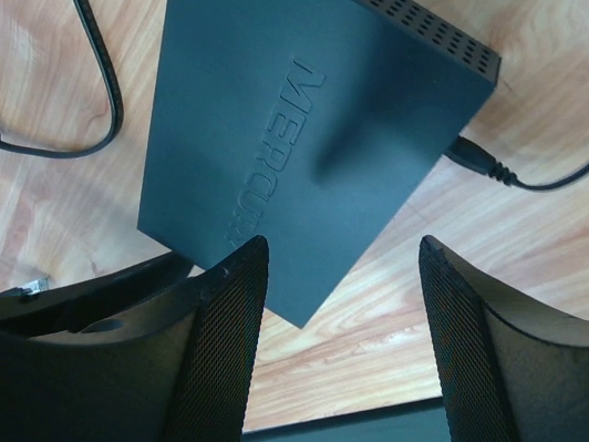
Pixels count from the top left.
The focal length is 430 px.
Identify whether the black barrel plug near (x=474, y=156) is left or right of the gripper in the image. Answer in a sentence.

With respect to the fingers, the black barrel plug near (x=474, y=156) is located on the right.

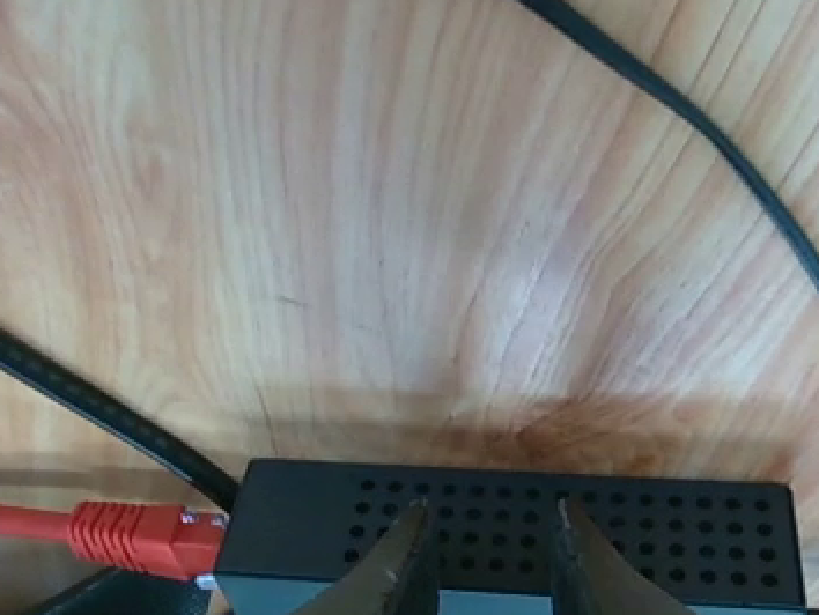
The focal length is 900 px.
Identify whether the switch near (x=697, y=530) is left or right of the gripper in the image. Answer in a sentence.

With respect to the fingers, the switch near (x=697, y=530) is located on the right.

